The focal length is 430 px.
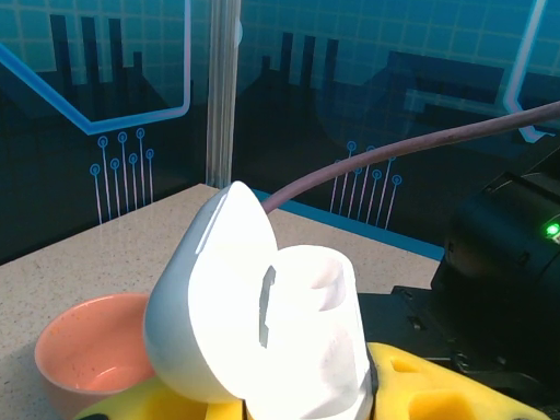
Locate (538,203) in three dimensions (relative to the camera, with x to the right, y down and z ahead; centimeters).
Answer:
(9.4, -0.2, 14.8)

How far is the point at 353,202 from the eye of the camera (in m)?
0.785

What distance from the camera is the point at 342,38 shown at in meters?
0.702

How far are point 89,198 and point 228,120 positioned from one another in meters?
0.309

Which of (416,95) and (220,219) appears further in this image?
(416,95)

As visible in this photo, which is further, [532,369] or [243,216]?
[532,369]

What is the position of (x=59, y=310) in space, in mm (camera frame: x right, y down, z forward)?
(-246, 112, 484)

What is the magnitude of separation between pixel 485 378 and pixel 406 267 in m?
0.519

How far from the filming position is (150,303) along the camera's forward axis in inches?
2.56

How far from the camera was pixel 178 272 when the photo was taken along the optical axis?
6.6cm

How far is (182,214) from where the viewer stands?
73.0cm

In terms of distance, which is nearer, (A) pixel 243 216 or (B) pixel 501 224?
(A) pixel 243 216

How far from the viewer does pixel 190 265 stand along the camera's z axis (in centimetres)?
6.7

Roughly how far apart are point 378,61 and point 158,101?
0.370 m

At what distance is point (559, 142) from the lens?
0.162m

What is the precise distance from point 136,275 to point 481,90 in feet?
1.834

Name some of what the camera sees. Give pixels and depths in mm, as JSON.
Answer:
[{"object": "white charging case", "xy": [281, 324], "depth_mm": 79}]

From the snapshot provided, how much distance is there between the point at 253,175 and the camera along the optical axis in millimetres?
881
